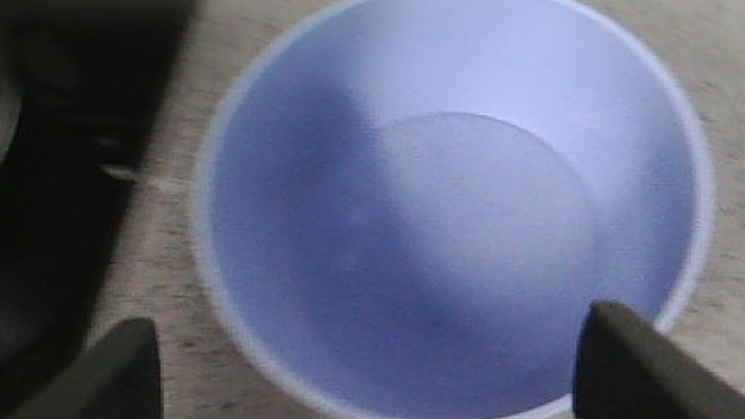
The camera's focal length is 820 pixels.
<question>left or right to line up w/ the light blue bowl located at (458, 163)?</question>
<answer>Right</answer>
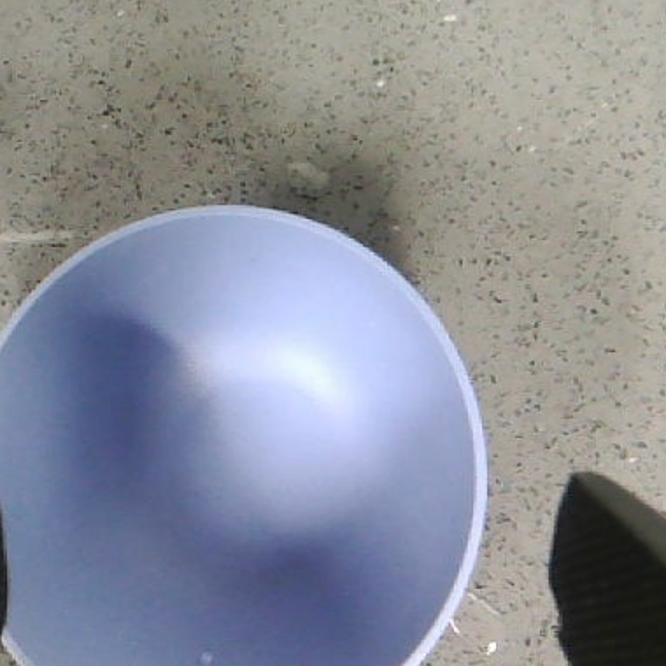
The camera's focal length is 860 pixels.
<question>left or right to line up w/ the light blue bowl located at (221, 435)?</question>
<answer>Left</answer>
